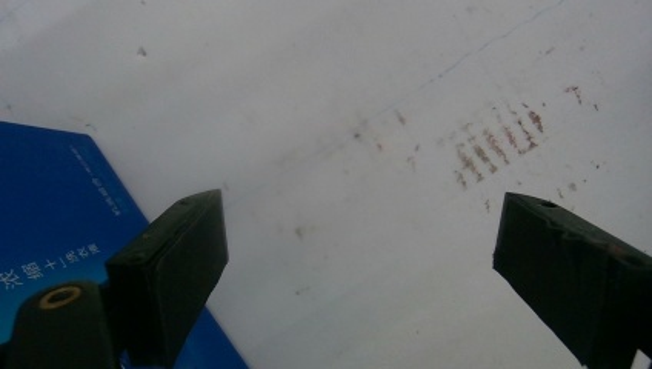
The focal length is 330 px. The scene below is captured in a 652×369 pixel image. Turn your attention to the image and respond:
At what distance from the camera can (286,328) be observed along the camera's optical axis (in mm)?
234

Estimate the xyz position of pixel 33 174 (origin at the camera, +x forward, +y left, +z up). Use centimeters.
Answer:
(15.2, 13.5, 0.5)

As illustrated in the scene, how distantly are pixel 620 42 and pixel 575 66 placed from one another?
0.035m

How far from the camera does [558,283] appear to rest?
0.238 ft

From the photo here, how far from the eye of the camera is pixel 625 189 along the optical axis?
0.237 metres

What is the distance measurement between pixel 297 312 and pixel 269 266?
3.8cm

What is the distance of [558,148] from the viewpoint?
23.2 cm

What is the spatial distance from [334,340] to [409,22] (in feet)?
0.737

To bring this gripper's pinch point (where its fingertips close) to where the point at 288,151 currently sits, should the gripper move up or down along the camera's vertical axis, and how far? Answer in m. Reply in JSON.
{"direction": "up", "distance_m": 0.030}

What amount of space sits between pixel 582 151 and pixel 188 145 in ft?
0.892

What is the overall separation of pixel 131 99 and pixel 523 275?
0.235m

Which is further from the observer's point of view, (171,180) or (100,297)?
(171,180)

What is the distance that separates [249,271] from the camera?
229 mm

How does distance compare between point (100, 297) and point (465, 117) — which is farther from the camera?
point (465, 117)

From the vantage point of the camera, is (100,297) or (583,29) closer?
(100,297)

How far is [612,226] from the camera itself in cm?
23.9

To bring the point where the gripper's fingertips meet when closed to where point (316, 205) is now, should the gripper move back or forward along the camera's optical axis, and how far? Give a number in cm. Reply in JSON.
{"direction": "forward", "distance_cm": 11.4}

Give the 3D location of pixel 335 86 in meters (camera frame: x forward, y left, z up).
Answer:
(0.222, -0.006, 0.065)

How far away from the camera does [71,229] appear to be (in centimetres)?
15.4

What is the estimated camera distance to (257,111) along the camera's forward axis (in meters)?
0.221

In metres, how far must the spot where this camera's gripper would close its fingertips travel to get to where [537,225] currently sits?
0.053

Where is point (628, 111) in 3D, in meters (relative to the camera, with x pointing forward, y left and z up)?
(0.233, -0.212, 0.052)

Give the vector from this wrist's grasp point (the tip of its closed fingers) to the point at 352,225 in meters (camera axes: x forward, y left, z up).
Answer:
(0.116, -0.009, -0.020)

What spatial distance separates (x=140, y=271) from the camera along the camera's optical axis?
6.0cm

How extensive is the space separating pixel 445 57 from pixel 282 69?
10.9cm
